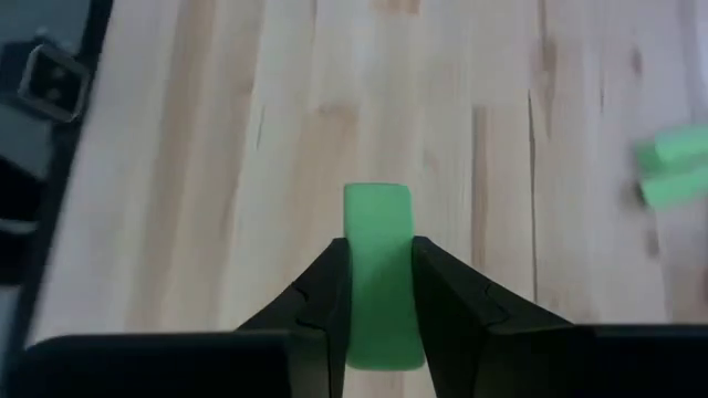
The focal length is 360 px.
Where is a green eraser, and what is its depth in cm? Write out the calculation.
Position in the image: (384, 337)
Edge pixels: (381, 184), (386, 370)
Size in the image = sqrt((386 - 381)^2 + (370 - 184)^2) = 186 px
Real size: about 4.9 cm
Distance from the camera = focal length * real size / size in the image = 360 * 4.9 / 186 = 9.5 cm
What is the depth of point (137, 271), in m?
0.26
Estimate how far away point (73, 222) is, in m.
0.28
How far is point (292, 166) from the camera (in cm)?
27.5
